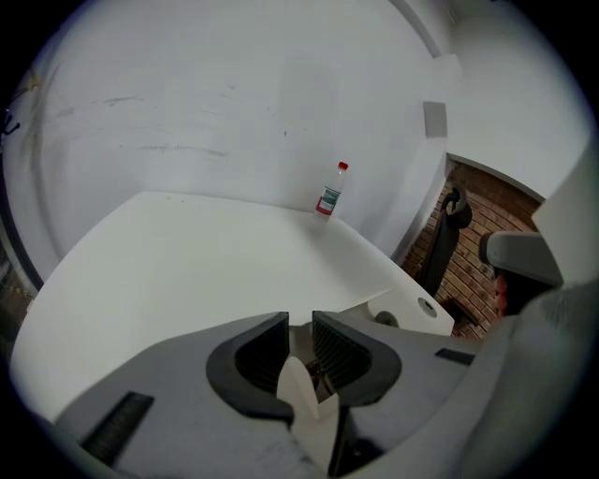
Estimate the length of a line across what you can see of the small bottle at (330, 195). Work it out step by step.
Physical size ≈ 22.0 cm
Opposite edges: (320, 218), (345, 163)
Size in pixels = √((345 - 320)² + (218 - 163)²) = 60 px
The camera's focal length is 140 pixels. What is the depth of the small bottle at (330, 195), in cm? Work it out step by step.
Distance from the camera = focal length × physical size / size in pixels = 140 × 22.0 / 60 = 51.3 cm
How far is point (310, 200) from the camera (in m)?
0.594
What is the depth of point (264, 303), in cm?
18.1
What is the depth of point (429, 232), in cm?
83.2
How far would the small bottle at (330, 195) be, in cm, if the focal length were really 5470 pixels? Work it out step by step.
Distance from the camera = focal length × physical size / size in pixels = 5470 × 22.0 / 60 = 2005.7 cm
